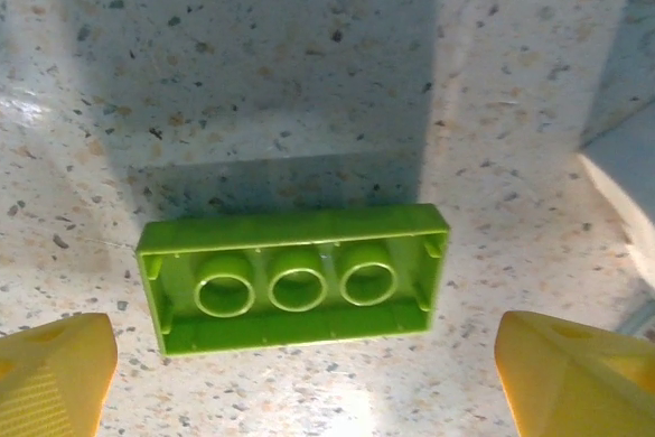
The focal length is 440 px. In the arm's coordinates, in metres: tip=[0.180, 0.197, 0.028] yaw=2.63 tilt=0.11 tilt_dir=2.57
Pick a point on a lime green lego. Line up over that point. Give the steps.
Lime green lego: at (295, 278)
Going straight down, the gripper lands at: (302, 317)
Gap right in the picture ≈ -0.001 m
Gap up in the picture ≈ 0.008 m
Picture right, in the arm's axes = (cos(yaw), sin(yaw)) = (cos(2.63), sin(2.63)) = (-0.872, 0.490)
Picture up, in the arm's axes = (-sin(yaw), cos(yaw)) = (-0.490, -0.872)
Move = gap right × picture right + gap up × picture up = -0.001 × (-0.872, 0.490) + 0.008 × (-0.490, -0.872) = (-0.003, -0.007) m
New position = tip + move = (0.180, 0.197) + (-0.003, -0.007) = (0.177, 0.190) m
Length of the move = √((-0.003)² + (-0.007)²) = 0.008 m
Lined up before moving (within 0.02 m)? 0.008 < 0.02, so yes
